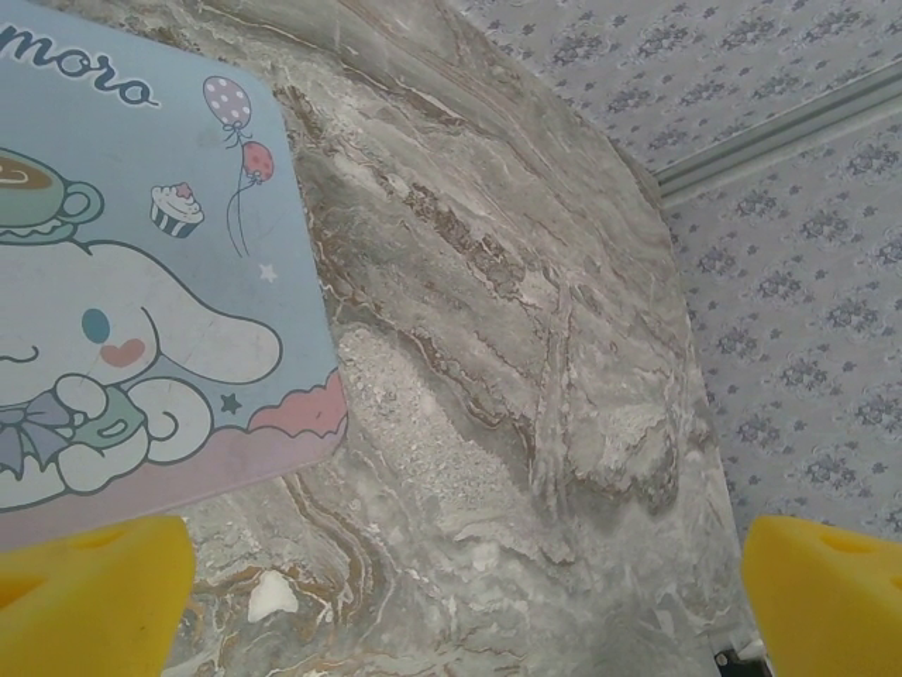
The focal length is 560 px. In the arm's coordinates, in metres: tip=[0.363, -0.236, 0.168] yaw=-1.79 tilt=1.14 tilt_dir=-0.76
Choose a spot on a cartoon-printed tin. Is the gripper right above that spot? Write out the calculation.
Cartoon-printed tin: pixel (143, 282)
Spot straight below the gripper: (130, 573)
Offset right in the image ~ -0.040 m (as if seen from straight overhead; perspective puts the point's pixel right of the landing spot)
Offset up in the image ~ 0.064 m
Image right, in the arm's axes = (cos(yaw), sin(yaw)) = (cos(-1.79), sin(-1.79)) = (-0.217, -0.976)
Image up, in the arm's axes = (-sin(yaw), cos(yaw)) = (0.976, -0.217)
Move = offset right * image right + offset up * image up = -0.040 * (-0.217, -0.976) + 0.064 * (0.976, -0.217) = (0.071, 0.025) m
Target = tip + move = (0.363, -0.236) + (0.071, 0.025) = (0.434, -0.211) m
Distance to move = sqrt(0.071**2 + 0.025**2) = 0.075 m
Lined up (within 0.02 m)? 0.075 >= 0.02, so no
